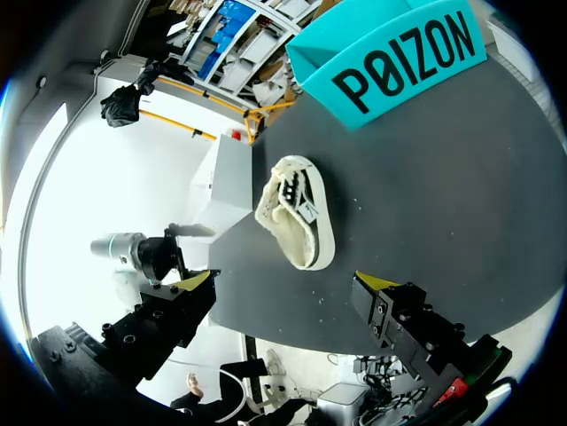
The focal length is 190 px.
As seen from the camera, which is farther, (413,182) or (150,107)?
(150,107)

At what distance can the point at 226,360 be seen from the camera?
1.276 metres

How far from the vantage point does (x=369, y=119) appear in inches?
12.04

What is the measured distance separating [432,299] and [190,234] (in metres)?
0.433

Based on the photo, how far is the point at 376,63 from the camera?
0.634 ft

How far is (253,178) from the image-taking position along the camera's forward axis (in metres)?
0.626

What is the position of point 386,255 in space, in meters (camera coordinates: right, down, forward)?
(0.151, 0.066, 0.243)

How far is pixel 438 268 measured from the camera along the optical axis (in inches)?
6.92

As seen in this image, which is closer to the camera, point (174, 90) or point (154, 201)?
point (154, 201)

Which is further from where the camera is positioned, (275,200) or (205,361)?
(205,361)

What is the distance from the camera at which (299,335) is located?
32.1cm

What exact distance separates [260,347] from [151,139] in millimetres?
2389

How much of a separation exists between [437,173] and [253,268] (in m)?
0.481

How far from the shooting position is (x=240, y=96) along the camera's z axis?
7.262 ft

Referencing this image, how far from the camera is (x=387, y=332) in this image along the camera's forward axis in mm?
60

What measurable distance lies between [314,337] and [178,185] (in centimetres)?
181.0

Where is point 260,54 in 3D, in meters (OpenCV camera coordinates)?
(-0.266, -1.696, 1.499)

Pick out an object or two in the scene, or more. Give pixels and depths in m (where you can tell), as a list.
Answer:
- shoe (298,214): 0.300 m
- shoebox (399,62)
